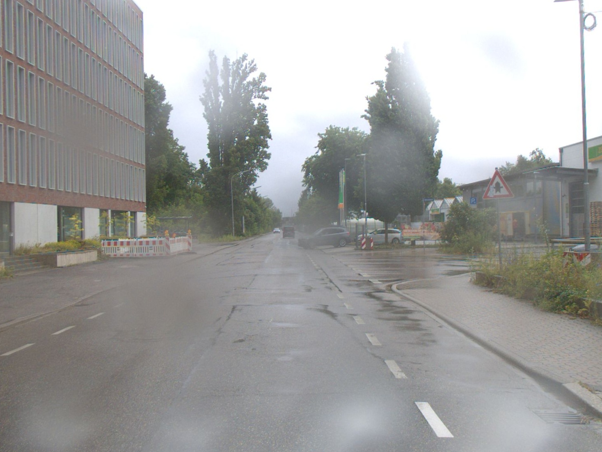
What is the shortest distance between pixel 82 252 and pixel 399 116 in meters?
23.2

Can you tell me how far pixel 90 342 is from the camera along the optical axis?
10.2m

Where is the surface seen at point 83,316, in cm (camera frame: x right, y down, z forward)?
(-475, 189, 1451)

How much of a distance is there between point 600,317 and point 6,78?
33760 millimetres

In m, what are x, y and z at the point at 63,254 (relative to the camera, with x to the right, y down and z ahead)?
(-13.06, 1.49, 36.46)

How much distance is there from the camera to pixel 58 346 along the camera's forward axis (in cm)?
991

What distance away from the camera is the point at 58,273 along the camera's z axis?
101 feet

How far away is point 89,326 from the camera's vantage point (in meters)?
12.6

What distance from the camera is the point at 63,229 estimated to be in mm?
43496

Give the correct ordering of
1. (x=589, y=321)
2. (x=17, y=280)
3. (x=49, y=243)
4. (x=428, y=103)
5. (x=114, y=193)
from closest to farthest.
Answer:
(x=589, y=321), (x=17, y=280), (x=49, y=243), (x=428, y=103), (x=114, y=193)

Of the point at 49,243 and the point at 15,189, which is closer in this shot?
the point at 15,189

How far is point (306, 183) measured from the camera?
246 ft

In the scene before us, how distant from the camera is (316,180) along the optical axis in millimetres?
72279

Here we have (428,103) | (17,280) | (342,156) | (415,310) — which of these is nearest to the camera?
(415,310)

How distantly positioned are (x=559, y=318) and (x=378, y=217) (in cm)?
4914

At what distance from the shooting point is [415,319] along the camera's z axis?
1192cm

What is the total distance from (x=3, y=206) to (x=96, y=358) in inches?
1159

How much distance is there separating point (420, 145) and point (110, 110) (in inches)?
971

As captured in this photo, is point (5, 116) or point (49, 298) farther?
point (5, 116)

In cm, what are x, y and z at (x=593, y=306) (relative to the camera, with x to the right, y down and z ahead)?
(457, 119, 1032)

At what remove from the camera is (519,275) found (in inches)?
564

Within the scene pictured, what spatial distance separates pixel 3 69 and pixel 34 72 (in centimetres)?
406

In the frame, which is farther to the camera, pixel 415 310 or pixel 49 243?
pixel 49 243
